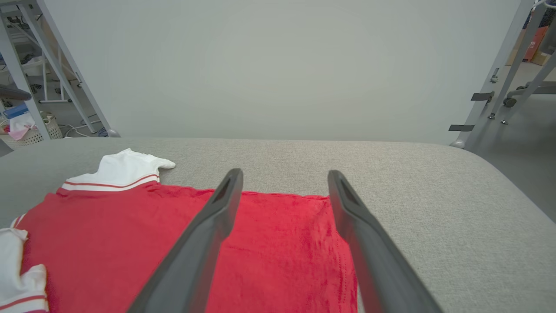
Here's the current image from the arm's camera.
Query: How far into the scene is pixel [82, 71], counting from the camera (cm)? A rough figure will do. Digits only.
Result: 66
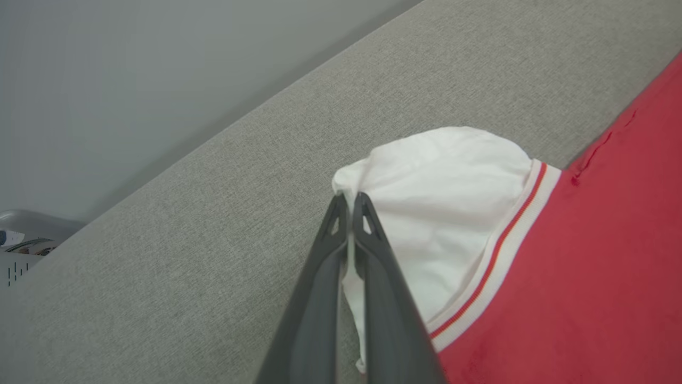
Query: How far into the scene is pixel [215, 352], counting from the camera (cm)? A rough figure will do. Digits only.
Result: 15
